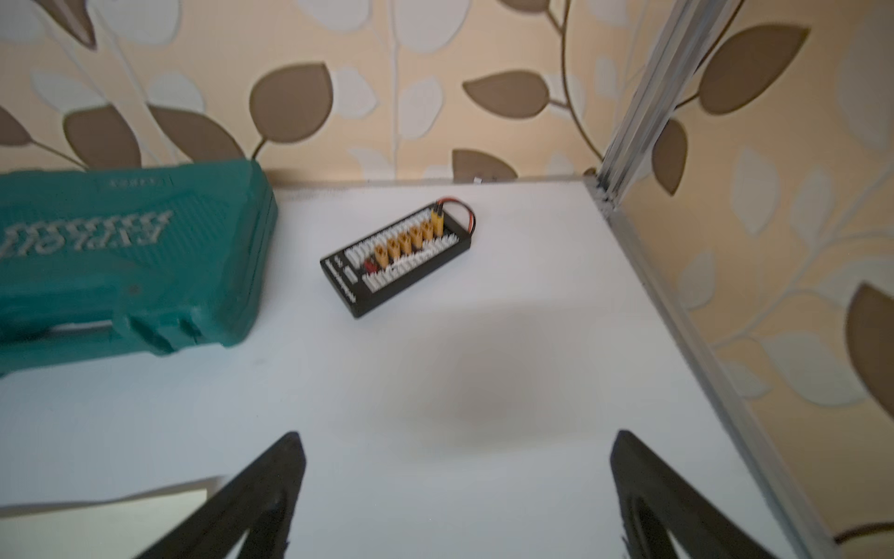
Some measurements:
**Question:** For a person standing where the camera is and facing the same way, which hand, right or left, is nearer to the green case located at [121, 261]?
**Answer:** Left

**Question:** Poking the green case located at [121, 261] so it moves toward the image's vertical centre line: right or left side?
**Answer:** Left

